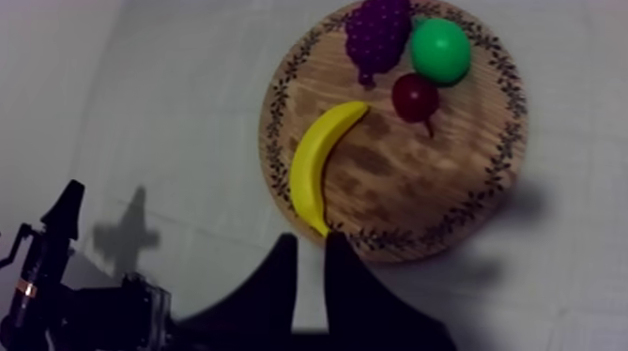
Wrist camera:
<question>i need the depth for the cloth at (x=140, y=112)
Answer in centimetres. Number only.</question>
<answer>60.1</answer>
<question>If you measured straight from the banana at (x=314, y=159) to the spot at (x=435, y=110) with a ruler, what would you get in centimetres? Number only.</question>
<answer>13.5</answer>
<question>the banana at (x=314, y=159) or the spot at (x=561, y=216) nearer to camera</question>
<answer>spot at (x=561, y=216)</answer>
